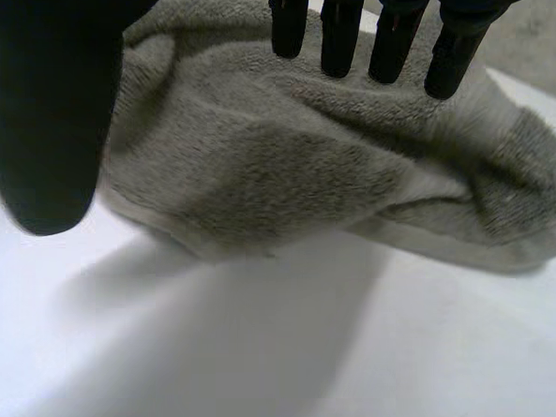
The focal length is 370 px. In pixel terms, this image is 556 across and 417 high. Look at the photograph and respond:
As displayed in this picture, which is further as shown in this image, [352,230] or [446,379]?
[352,230]

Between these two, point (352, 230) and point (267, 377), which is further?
point (352, 230)

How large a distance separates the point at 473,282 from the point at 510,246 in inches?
1.40

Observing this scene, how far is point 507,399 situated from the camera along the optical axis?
0.476 feet

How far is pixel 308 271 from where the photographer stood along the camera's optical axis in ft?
0.541

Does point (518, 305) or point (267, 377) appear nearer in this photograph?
point (267, 377)

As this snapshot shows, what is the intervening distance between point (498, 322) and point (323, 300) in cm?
8.5

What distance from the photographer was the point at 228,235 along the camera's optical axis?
0.165m

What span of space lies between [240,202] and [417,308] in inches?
3.66

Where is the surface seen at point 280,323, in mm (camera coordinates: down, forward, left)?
(44, 143, -1)

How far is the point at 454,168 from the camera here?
0.745 ft

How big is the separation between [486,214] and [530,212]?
22 millimetres

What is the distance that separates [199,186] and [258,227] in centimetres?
3.4

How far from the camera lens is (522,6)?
545 millimetres

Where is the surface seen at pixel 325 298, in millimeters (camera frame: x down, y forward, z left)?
(38, 157, -20)

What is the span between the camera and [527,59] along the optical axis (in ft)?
1.876

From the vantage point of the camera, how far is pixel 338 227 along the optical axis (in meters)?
0.186

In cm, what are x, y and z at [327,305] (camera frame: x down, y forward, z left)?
(4.0, 15.4, -2.1)

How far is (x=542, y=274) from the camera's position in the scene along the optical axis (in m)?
0.206

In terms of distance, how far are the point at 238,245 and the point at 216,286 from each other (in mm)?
23

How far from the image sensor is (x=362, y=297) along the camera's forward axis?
162mm
